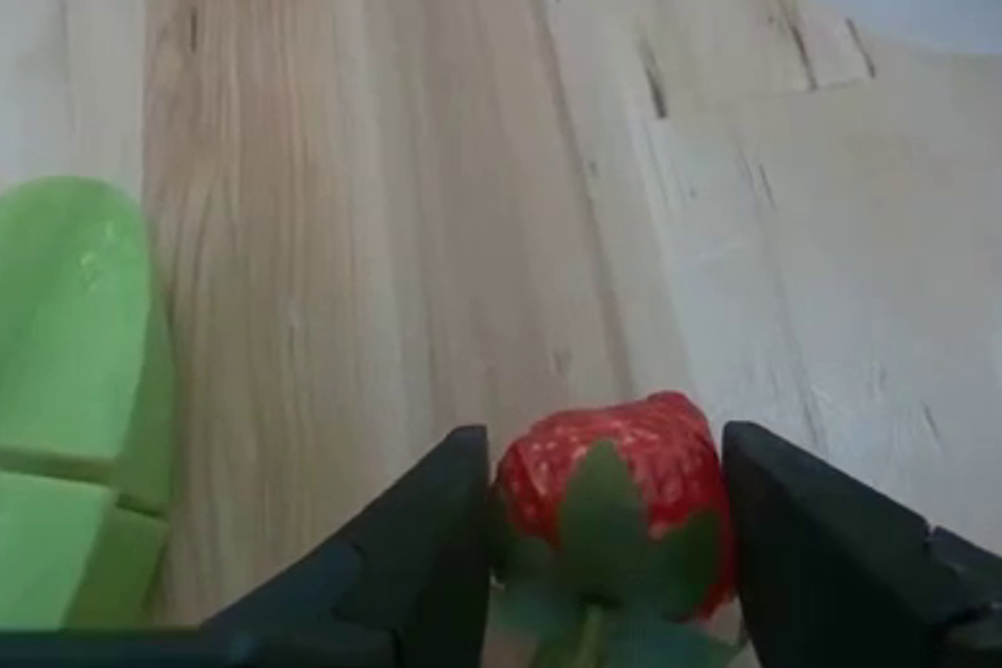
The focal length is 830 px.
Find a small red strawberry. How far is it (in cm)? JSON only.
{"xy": [613, 529], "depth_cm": 9.1}
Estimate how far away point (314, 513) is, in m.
0.123
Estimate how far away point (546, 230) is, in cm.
13.6
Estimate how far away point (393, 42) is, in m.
0.153
